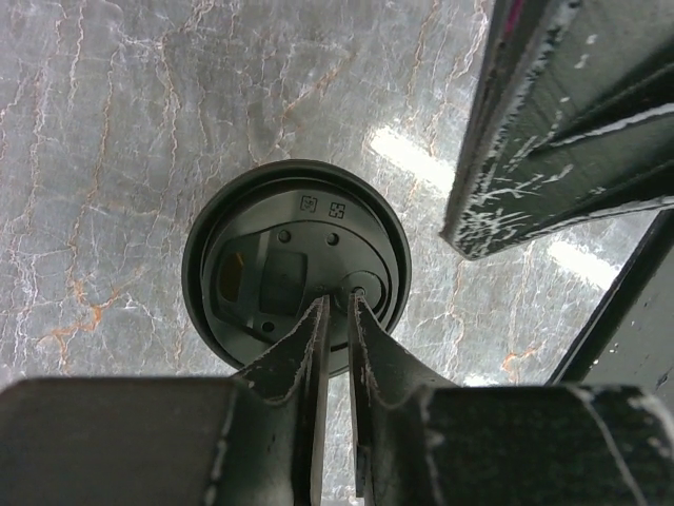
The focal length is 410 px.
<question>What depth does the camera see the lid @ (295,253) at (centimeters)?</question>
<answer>14.6 centimeters</answer>
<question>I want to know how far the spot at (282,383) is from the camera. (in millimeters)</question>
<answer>75 millimeters</answer>
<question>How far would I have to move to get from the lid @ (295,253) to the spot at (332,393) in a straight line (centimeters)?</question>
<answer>16.1 centimeters</answer>
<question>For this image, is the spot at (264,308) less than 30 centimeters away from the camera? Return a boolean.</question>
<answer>True</answer>
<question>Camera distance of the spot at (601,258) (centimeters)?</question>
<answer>28.9 centimeters</answer>
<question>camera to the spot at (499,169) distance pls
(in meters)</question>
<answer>0.084 meters</answer>
